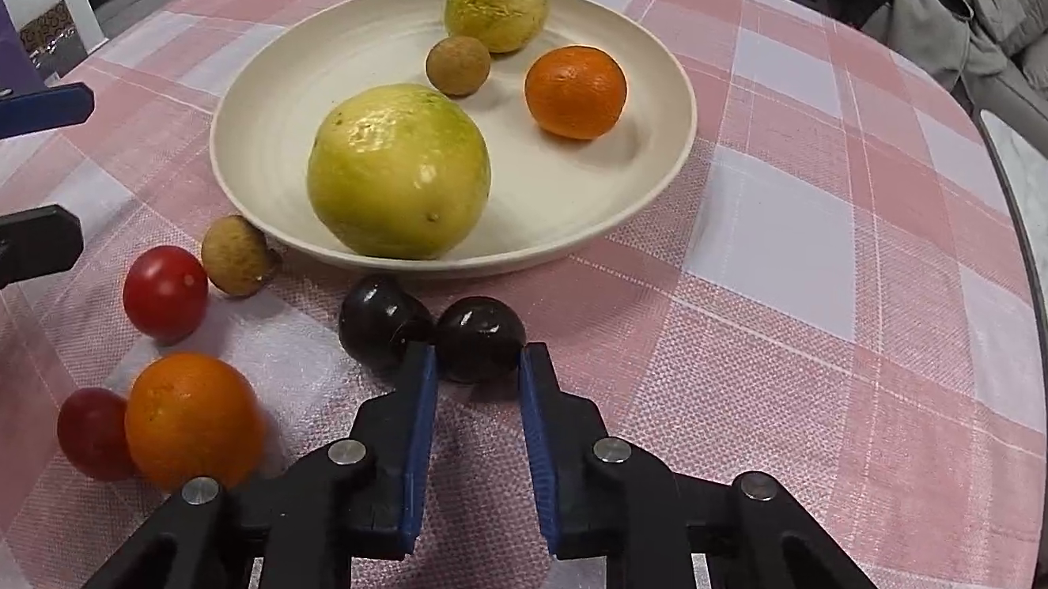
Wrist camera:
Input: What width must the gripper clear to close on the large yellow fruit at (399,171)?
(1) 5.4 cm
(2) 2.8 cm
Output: (1) 5.4 cm
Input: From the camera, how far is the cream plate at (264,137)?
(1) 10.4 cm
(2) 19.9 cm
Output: (2) 19.9 cm
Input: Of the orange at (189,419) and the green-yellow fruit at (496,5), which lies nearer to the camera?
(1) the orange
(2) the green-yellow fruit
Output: (1) the orange
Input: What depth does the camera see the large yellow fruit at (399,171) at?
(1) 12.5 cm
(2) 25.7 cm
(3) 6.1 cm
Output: (1) 12.5 cm
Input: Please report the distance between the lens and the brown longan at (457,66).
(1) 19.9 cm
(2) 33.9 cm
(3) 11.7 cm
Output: (1) 19.9 cm
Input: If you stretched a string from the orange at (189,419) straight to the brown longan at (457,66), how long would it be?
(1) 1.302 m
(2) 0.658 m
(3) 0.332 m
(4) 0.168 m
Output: (4) 0.168 m
